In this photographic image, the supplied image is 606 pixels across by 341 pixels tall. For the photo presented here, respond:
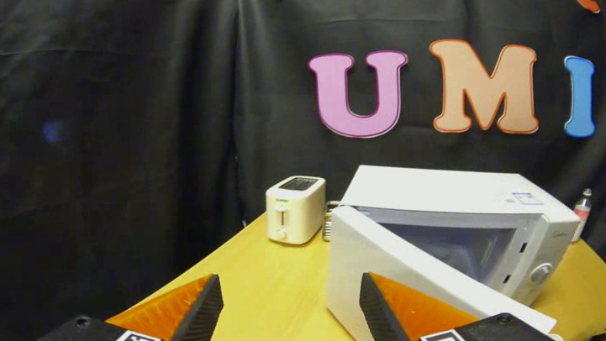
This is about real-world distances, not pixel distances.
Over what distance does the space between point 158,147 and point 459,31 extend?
37.02 inches

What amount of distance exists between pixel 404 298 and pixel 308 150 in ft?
2.493

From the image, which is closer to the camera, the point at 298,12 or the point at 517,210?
the point at 517,210

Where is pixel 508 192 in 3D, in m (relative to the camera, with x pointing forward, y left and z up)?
(0.377, -0.370, -0.049)

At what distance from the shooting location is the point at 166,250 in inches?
26.94

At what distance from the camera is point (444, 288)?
18.2 cm

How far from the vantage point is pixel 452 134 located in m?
0.671

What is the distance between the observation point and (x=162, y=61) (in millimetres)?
615

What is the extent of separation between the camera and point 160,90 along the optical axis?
2.057ft

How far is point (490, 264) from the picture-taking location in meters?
0.382

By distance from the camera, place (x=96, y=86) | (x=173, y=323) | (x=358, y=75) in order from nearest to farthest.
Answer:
(x=173, y=323) < (x=96, y=86) < (x=358, y=75)

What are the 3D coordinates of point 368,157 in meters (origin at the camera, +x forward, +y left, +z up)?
(0.788, -0.197, 0.043)

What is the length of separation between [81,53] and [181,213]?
57.8 cm

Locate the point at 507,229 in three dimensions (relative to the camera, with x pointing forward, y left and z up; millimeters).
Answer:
(343, -341, -115)

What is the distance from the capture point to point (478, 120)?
63.1 centimetres

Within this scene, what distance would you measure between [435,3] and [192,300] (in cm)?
93.3

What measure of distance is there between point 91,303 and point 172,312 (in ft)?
2.157

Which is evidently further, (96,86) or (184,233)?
(184,233)

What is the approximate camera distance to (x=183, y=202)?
29.19 inches

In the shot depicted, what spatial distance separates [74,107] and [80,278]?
1.490 feet

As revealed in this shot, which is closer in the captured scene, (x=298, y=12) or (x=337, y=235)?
(x=337, y=235)

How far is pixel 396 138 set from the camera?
0.739 meters

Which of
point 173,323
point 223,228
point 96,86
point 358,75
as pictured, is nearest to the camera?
point 173,323
